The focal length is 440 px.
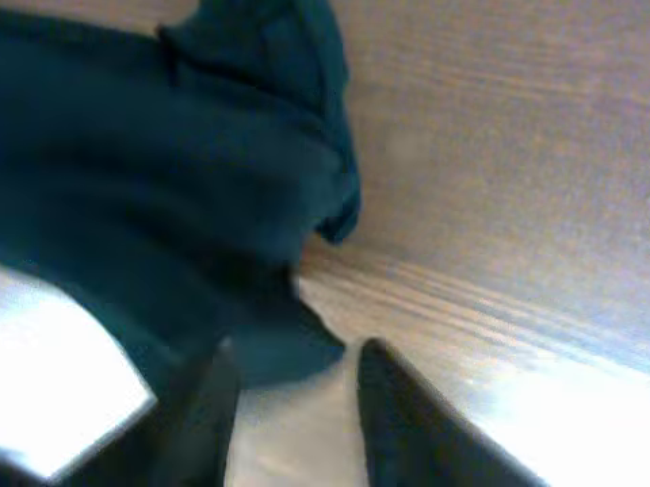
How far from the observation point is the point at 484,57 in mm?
315

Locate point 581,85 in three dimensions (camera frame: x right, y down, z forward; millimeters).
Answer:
(170, -105, 302)

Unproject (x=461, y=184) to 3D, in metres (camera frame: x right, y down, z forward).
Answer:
(0.098, -0.043, 0.326)

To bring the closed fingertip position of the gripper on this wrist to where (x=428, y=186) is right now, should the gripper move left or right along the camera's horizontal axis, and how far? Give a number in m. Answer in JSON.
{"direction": "right", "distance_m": 0.083}

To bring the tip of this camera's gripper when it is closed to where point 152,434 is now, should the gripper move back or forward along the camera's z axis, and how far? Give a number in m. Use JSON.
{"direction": "back", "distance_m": 0.038}

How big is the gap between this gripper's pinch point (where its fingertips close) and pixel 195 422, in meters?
0.03

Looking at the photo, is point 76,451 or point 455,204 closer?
point 455,204

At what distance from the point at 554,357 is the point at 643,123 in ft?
0.55

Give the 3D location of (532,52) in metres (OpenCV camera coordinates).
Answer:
(0.141, -0.131, 0.307)

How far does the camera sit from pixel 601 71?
29.9 centimetres

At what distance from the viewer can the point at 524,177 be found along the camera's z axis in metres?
0.32

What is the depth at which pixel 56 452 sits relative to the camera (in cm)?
45.4

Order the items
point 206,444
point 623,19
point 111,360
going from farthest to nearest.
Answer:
point 111,360 → point 623,19 → point 206,444

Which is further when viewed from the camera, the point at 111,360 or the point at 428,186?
the point at 111,360

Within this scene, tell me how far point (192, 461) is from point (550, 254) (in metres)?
0.30

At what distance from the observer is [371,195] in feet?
1.13

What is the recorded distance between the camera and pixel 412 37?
32.6 centimetres

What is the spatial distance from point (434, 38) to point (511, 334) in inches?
8.74

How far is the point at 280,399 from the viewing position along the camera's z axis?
1.243ft

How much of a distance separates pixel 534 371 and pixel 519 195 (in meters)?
0.13

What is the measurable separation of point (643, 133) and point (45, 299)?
0.53 meters

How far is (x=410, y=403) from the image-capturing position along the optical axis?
6.4cm

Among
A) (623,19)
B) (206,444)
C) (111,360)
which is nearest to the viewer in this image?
(206,444)

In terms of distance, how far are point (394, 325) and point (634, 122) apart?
211 mm

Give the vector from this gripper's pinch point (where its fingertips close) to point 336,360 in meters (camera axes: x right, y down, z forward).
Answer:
(0.015, 0.060, 0.262)

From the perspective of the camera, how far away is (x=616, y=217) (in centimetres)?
30.3
